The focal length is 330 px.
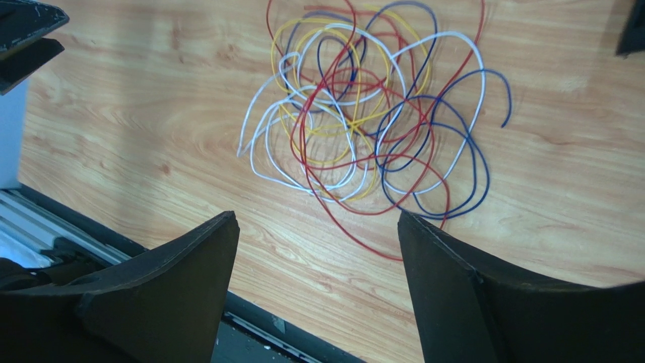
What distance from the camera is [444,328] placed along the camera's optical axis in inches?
3.66

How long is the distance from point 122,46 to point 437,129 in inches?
17.24

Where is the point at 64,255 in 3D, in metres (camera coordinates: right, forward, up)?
(-0.399, 0.504, -0.118)

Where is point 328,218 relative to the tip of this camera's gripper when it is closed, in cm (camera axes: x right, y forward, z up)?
(1.1, 18.7, -2.2)

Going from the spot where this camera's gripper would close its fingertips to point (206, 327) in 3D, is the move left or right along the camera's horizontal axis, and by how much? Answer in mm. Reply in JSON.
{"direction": "left", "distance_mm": 37}

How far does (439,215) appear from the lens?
0.960 feet

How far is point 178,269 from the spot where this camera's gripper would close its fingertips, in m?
0.073

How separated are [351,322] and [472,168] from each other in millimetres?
191

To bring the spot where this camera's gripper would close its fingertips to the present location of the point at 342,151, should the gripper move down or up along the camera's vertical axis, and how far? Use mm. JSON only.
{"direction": "up", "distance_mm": 46}

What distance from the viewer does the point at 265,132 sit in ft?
1.188

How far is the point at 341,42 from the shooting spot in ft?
1.057

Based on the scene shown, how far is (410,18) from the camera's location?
29.5 centimetres

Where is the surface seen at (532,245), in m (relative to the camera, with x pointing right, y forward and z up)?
(0.176, 0.264, -0.053)

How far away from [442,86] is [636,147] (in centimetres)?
14.6

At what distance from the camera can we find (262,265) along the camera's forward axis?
0.371 meters

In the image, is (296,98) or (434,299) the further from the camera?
(296,98)

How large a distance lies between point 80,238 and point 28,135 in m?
0.218

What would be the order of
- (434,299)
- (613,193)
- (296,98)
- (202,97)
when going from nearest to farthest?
(434,299), (613,193), (296,98), (202,97)

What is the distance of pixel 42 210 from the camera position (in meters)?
0.554

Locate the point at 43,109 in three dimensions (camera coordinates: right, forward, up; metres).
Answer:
(-0.457, 0.534, 0.118)

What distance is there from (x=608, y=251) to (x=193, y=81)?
1.458 feet

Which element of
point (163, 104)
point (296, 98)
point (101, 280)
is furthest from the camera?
point (163, 104)

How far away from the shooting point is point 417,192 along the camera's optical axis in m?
0.299

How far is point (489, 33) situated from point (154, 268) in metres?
0.302

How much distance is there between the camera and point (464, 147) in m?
0.282

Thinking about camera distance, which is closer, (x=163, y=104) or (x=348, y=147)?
(x=348, y=147)
